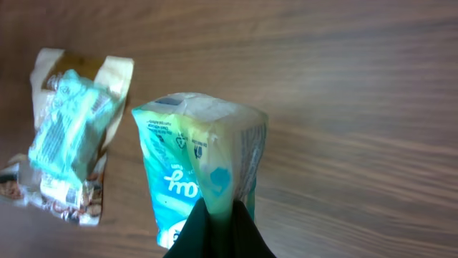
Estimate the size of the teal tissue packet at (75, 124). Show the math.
Actual size ≈ 12.2 cm
Edges: (53, 176), (93, 83)
Size in pixels = sqrt((93 - 53)^2 + (176 - 83)^2) = 101 px
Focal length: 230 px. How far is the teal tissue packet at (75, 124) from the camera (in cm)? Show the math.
Depth = focal length * actual size / size in pixels = 230 * 12.2 / 101 = 27.8 cm
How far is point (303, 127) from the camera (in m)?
0.241
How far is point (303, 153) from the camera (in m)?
0.242
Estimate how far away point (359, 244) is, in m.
0.227
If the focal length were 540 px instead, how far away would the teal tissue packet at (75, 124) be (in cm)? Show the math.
Depth = focal length * actual size / size in pixels = 540 * 12.2 / 101 = 65.2 cm
